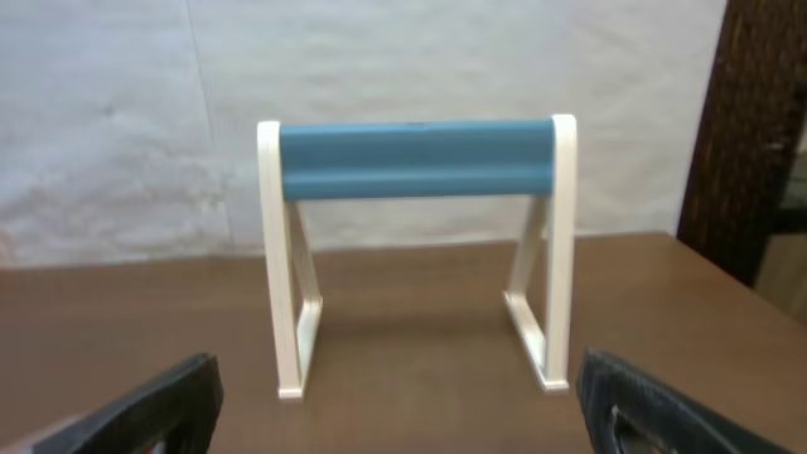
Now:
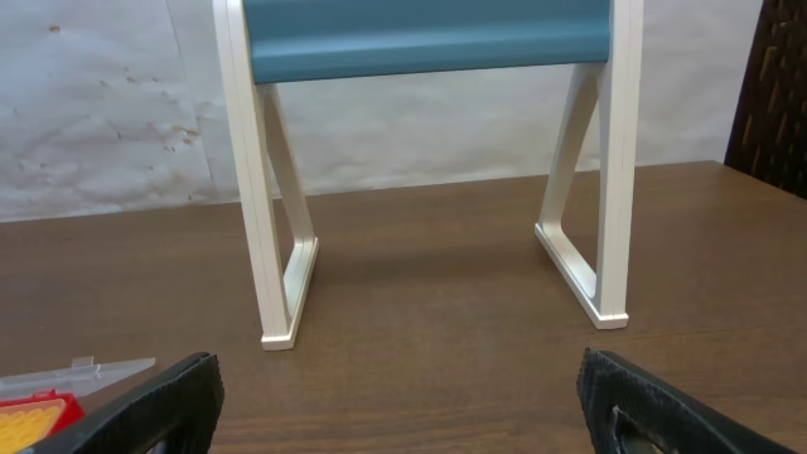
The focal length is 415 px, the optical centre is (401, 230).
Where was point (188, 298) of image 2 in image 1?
[215, 350]
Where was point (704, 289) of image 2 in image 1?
[634, 359]
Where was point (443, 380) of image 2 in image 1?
[420, 432]
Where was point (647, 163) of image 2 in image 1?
[608, 231]
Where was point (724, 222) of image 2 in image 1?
[663, 296]
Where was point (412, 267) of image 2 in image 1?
[401, 329]
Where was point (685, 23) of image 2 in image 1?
[640, 119]
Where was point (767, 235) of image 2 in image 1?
[695, 310]
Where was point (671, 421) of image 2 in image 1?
on the gripper
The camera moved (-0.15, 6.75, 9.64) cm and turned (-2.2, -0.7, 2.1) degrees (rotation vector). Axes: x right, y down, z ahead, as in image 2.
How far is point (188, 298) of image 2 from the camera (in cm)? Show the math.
In image 1: (215, 350)
Lens distortion: small
Corrected for the turn = (215, 350) rotated by (2.2, 0.7, -2.1) degrees = (227, 339)
Disparity in y = 339 - 298 = 41 px
Pixels from centre = 339 - 230 = 109 px
Depth = (focal length * move down - pixels from centre * move ahead) / disparity = (415 * 6.75 - 109 * 9.64) / 41 = (2801.25 - 1050.76) / 41 = 1750.49 / 41 = 42.7 cm
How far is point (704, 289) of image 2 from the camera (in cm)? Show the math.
In image 1: (634, 359)
Lens distortion: small
Corrected for the turn = (634, 359) rotated by (2.2, 0.7, -2.1) degrees = (642, 334)
Disparity in x = 642 - 704 = -62 px
Pixels from centre = 642 - 401 = 241 px
Depth = (focal length * move right - pixels from centre * move ahead) / disparity = (415 * (-0.15) - 241 * 9.64) / (-62) = (-62.25 - 2323.24) / (-62) = -2385.49 / (-62) = 38.5 cm
